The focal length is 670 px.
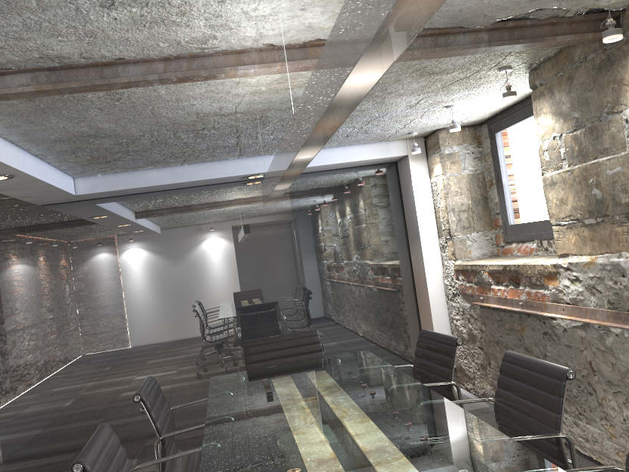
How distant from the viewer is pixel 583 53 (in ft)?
10.2

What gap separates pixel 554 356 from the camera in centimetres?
380

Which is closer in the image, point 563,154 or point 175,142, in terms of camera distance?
point 563,154

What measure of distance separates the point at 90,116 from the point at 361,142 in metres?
2.60

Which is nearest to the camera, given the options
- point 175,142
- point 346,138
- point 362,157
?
point 175,142

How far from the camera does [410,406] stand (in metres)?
2.47

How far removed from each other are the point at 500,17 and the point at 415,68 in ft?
2.23

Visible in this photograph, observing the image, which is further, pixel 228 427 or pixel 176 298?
pixel 176 298

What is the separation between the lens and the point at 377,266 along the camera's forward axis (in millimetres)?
5908

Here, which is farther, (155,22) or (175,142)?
(175,142)

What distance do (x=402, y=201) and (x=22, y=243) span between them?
3.24 meters

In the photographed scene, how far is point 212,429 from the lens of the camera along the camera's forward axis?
8.42ft

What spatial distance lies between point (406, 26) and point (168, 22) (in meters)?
1.49

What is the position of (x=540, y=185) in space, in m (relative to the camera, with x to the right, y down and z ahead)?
(1.55, -0.34, 4.52)

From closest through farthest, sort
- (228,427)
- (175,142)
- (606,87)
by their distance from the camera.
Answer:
(228,427), (606,87), (175,142)

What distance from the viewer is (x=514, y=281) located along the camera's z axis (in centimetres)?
426

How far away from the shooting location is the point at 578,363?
355 centimetres

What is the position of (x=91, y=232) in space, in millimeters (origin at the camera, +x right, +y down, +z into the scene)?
(-1860, -29, 5631)

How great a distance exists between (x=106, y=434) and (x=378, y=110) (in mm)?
2674

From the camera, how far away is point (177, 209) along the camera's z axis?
5.73 metres

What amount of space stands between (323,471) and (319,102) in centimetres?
104

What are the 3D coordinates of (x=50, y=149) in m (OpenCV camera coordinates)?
(-1.58, -0.52, 4.05)

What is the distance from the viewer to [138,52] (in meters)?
2.50
